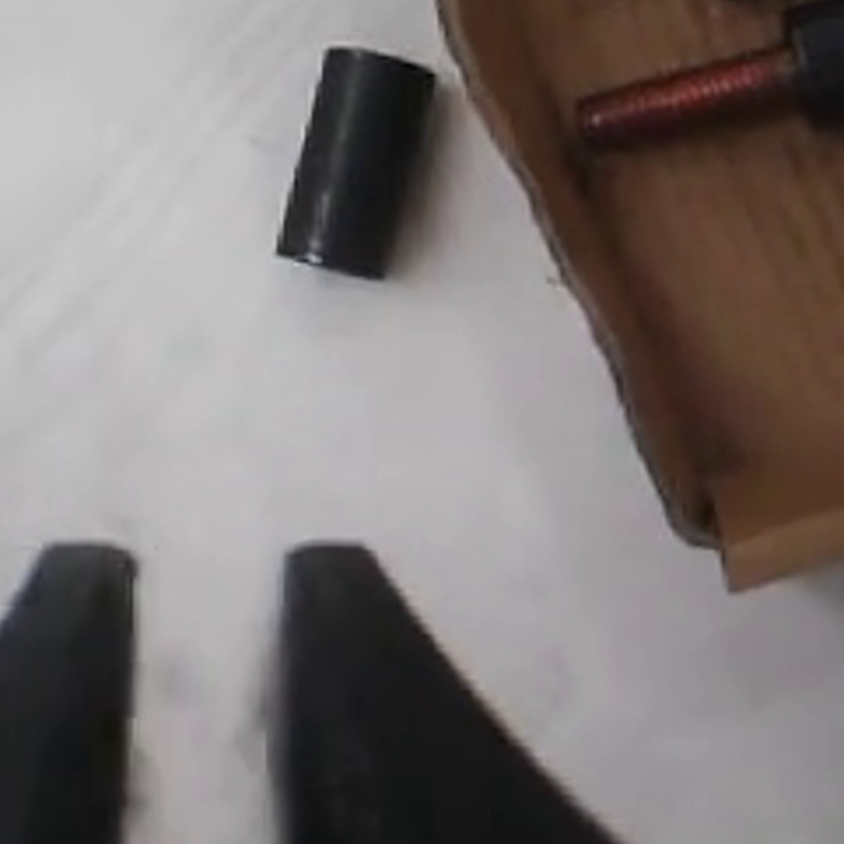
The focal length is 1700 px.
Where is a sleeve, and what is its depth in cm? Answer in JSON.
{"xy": [355, 159], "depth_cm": 26.0}
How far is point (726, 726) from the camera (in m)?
0.249
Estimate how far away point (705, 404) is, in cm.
25.4
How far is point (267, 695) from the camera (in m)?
0.268
